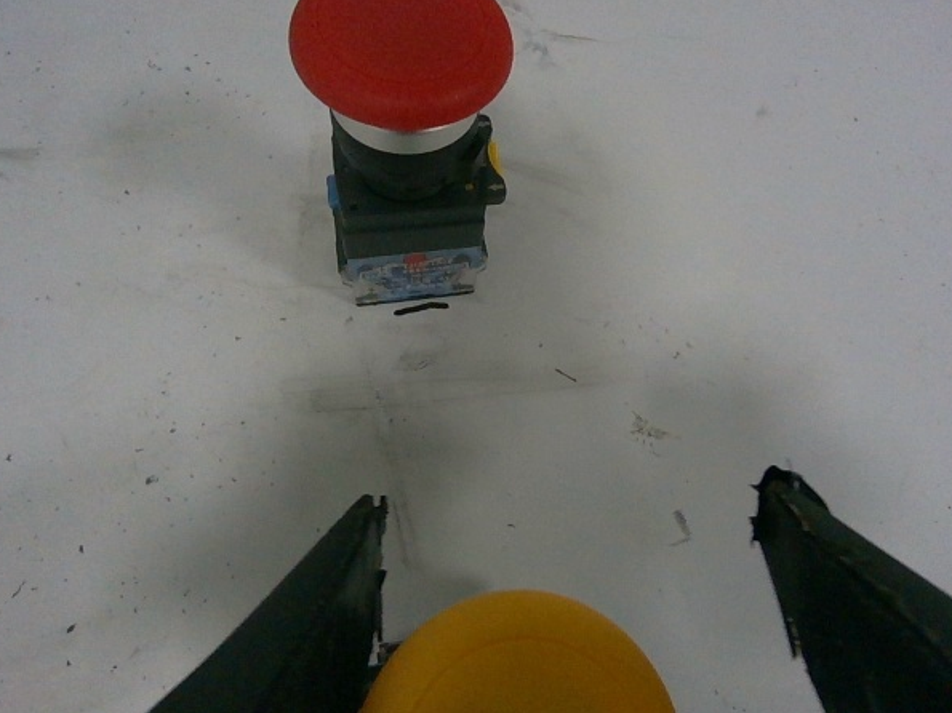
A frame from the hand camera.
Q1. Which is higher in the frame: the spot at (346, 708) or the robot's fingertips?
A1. the robot's fingertips

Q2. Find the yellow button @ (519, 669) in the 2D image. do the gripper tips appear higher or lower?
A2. higher

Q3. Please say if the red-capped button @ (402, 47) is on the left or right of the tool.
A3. left

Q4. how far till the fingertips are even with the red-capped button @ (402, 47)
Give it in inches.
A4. 2

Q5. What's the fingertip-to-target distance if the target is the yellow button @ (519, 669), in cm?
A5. 3

